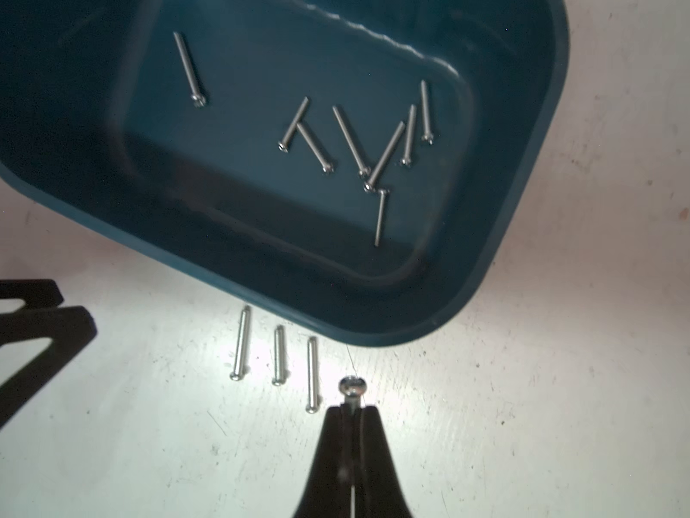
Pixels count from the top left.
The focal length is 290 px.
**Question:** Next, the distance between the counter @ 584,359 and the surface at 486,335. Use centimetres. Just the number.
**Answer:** 6.3

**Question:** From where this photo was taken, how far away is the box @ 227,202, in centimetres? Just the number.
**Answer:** 19.5

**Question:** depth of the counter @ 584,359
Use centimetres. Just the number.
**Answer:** 17.4

